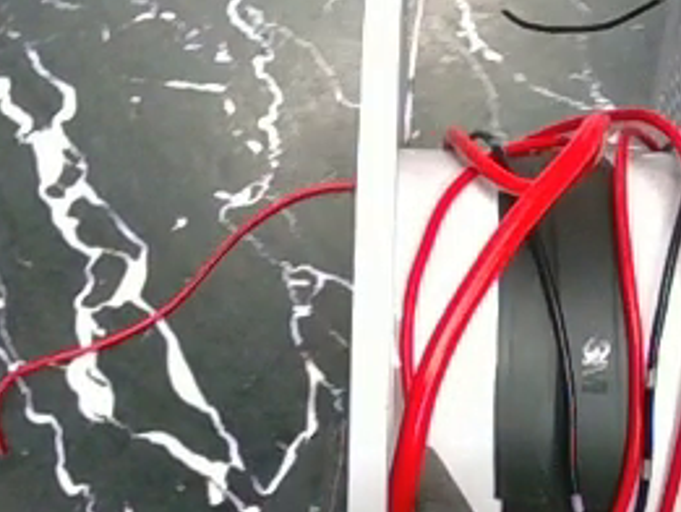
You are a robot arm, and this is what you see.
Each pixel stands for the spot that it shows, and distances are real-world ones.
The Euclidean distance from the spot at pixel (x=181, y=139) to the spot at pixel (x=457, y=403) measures 21 cm.
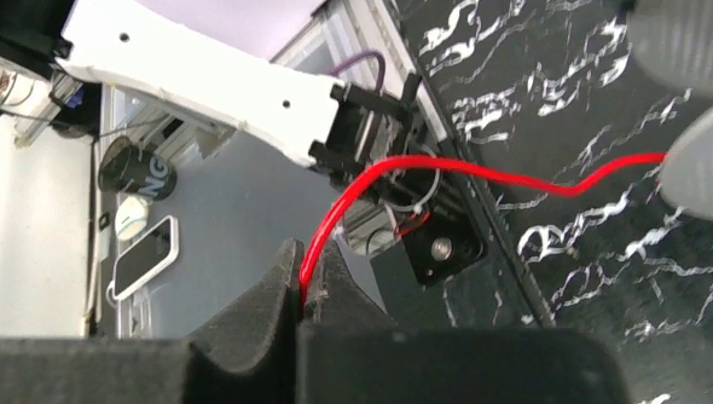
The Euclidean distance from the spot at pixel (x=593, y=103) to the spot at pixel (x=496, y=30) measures 13 cm.
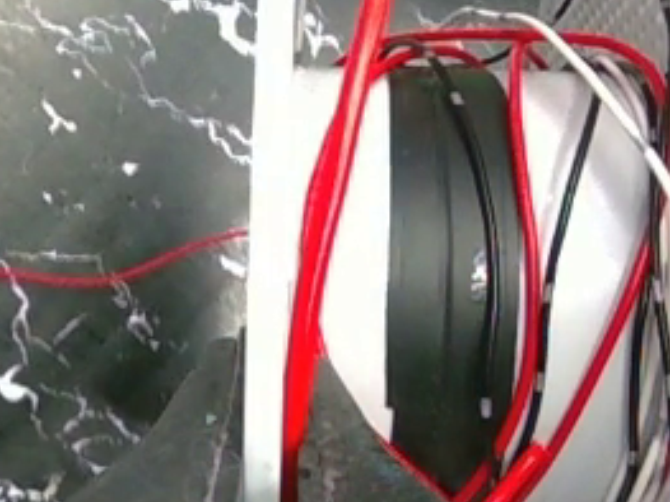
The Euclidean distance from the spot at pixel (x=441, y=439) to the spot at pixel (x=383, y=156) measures 4 cm.
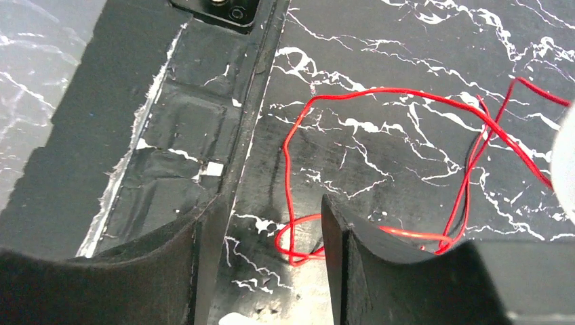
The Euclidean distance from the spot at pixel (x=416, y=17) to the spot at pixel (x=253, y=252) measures 27 cm.
